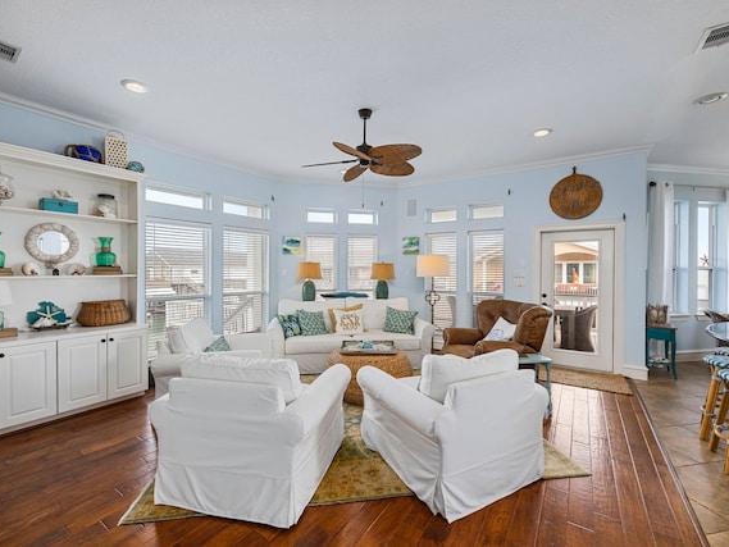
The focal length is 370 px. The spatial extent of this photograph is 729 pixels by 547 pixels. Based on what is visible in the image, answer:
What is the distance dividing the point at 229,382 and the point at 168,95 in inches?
107

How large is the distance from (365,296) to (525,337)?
109 inches

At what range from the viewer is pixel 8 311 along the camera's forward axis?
3357 mm

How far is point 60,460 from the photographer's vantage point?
8.67 feet

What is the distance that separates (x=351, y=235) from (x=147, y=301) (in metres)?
3.25

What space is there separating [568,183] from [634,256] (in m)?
1.24

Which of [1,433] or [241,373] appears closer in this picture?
[241,373]

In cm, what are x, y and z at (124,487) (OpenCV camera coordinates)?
(-152, 135, 232)

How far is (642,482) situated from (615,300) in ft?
9.73

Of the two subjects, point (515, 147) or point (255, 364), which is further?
point (515, 147)

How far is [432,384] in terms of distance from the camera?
2.18m

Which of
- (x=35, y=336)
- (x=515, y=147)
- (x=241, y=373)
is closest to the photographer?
(x=241, y=373)

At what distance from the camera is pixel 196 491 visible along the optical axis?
2.06m

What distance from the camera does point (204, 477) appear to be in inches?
81.2

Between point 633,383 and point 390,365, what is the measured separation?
309 centimetres

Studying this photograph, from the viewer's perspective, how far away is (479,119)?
3.81 metres

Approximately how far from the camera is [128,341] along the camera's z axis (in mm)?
3757

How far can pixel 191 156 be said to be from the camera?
4.86 m

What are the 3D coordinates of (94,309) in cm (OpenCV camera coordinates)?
(-274, 36, 370)

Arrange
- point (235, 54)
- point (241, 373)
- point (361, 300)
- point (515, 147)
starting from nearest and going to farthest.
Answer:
point (241, 373) < point (235, 54) < point (515, 147) < point (361, 300)

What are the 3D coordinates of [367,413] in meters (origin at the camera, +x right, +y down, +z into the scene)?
(0.02, 1.06, 2.80)

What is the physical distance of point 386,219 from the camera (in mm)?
6501
